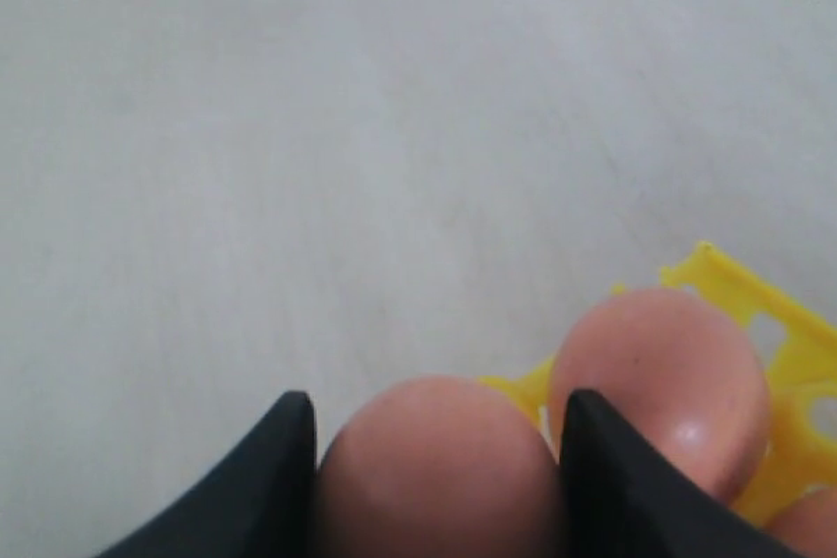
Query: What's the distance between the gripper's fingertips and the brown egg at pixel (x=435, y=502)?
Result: around 2.9 centimeters
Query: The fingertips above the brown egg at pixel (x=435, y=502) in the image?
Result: yes
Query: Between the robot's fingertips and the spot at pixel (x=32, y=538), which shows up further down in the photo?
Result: the spot at pixel (x=32, y=538)
